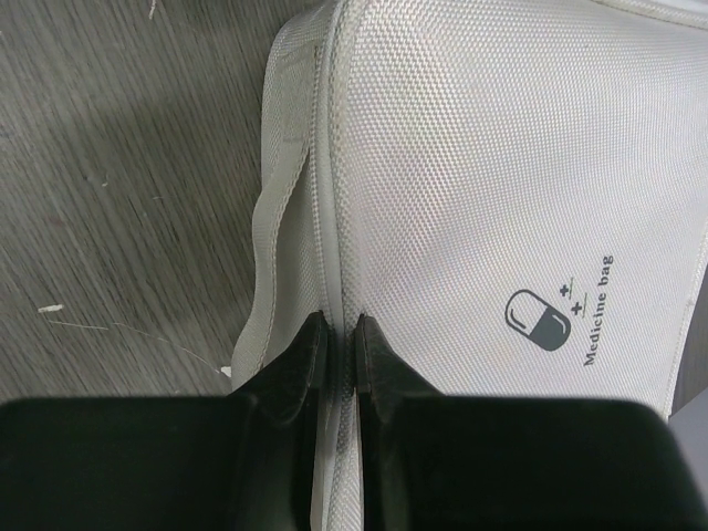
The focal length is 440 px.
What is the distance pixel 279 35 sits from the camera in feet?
0.579

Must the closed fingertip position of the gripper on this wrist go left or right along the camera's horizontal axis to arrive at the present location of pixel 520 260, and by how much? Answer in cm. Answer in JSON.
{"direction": "right", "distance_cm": 6.7}

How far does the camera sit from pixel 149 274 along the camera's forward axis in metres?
0.187

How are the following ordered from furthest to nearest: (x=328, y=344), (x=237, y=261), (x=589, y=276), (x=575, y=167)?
(x=237, y=261)
(x=589, y=276)
(x=575, y=167)
(x=328, y=344)

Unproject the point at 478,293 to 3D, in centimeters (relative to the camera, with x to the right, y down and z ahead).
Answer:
(4.8, 0.9, 16.0)

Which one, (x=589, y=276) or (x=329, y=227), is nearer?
(x=329, y=227)

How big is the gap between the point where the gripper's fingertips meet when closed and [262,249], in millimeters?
39

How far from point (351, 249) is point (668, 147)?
0.485ft

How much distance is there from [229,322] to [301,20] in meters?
0.134

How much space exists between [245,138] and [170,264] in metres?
0.064

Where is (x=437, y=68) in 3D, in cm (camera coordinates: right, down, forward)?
(2.5, -5.7, 12.2)

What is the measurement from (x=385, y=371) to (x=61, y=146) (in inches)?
5.90

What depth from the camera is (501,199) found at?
0.490ft

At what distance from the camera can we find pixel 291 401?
2.98 inches

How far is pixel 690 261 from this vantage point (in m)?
0.214

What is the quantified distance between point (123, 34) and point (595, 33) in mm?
168

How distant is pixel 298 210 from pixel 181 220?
78 millimetres

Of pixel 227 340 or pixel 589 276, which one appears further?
pixel 227 340

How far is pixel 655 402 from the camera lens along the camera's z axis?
23.6 cm

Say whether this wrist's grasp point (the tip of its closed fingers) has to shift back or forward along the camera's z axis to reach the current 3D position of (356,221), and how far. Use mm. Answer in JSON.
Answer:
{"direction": "back", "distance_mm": 23}

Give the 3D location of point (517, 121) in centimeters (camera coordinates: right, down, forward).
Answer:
(5.5, -4.9, 14.1)

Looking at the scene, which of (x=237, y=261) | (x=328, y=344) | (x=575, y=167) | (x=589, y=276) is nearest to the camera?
(x=328, y=344)

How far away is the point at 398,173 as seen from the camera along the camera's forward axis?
0.129 metres

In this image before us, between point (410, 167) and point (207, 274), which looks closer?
point (410, 167)

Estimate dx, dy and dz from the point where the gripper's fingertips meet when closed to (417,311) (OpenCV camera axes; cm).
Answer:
(2.6, -0.4, 0.2)

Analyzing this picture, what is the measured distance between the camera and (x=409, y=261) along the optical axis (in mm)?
142

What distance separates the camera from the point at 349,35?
110mm
